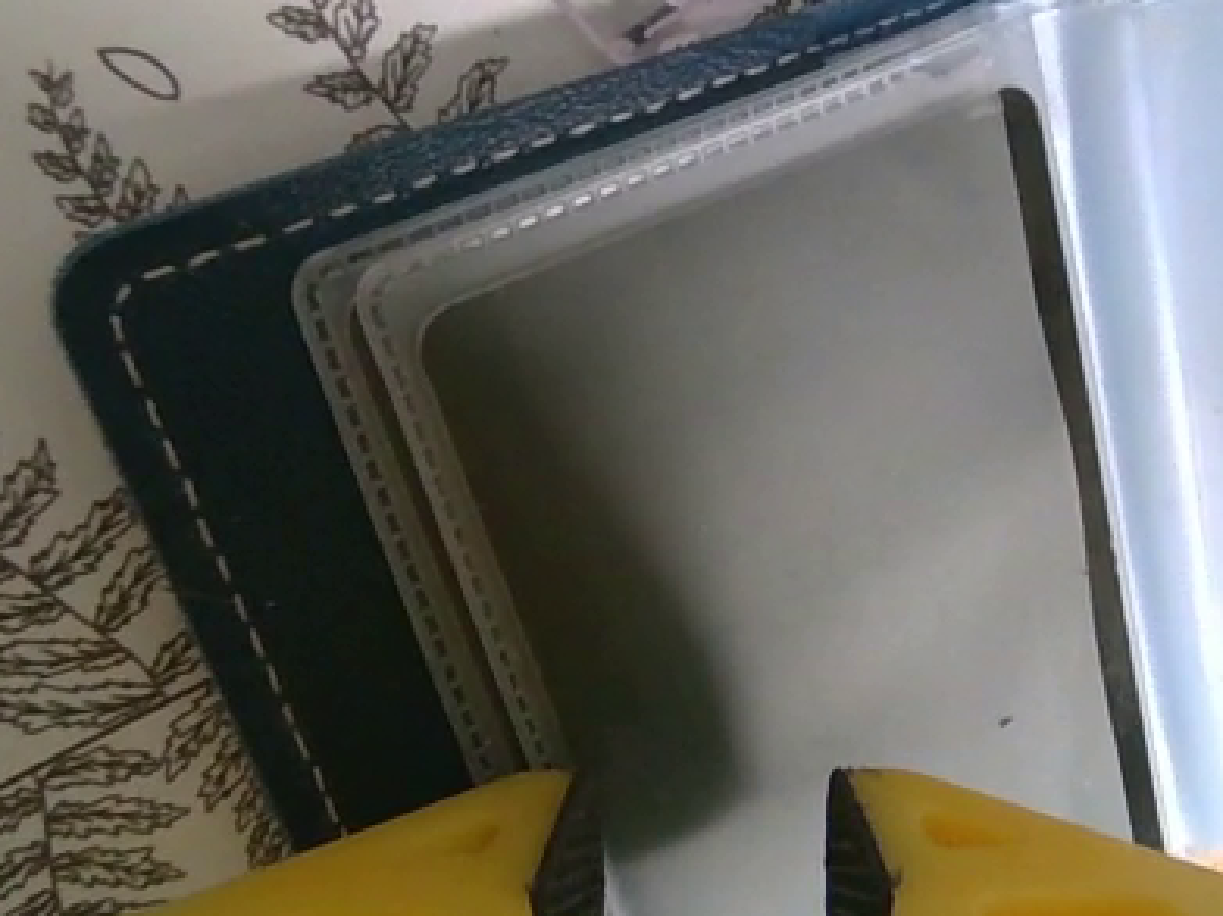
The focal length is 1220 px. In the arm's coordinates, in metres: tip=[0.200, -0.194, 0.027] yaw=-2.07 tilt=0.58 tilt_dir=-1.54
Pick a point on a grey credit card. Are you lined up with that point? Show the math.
Grey credit card: pixel (774, 470)
Where the gripper would land: (682, 793)
Error right in the image ~ 0.008 m
Error up in the image ~ 0.026 m
Image right, in the arm's axes = (cos(yaw), sin(yaw)) = (cos(-2.07), sin(-2.07)) = (-0.479, -0.878)
Image up, in the arm's axes = (-sin(yaw), cos(yaw)) = (0.878, -0.479)
Move = error right * image right + error up * image up = 0.008 * (-0.479, -0.878) + 0.026 * (0.878, -0.479) = (0.019, -0.019) m
Target = tip + move = (0.200, -0.194) + (0.019, -0.019) = (0.219, -0.213) m
Distance to move = sqrt(0.019**2 + (-0.019)**2) = 0.027 m
Lined up (within 0.02 m)? 0.027 >= 0.02, so no
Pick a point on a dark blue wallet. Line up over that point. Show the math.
Dark blue wallet: pixel (242, 404)
Where the gripper would land: (682, 793)
Error right in the image ~ -0.030 m
Error up in the image ~ 0.035 m
Image right, in the arm's axes = (cos(yaw), sin(yaw)) = (cos(-2.07), sin(-2.07)) = (-0.479, -0.878)
Image up, in the arm's axes = (-sin(yaw), cos(yaw)) = (0.878, -0.479)
Move = error right * image right + error up * image up = -0.030 * (-0.479, -0.878) + 0.035 * (0.878, -0.479) = (0.045, 0.010) m
Target = tip + move = (0.200, -0.194) + (0.045, 0.010) = (0.245, -0.184) m
Distance to move = sqrt(0.045**2 + 0.010**2) = 0.046 m
Lined up before the move (within 0.02 m)? 0.046 >= 0.02, so no
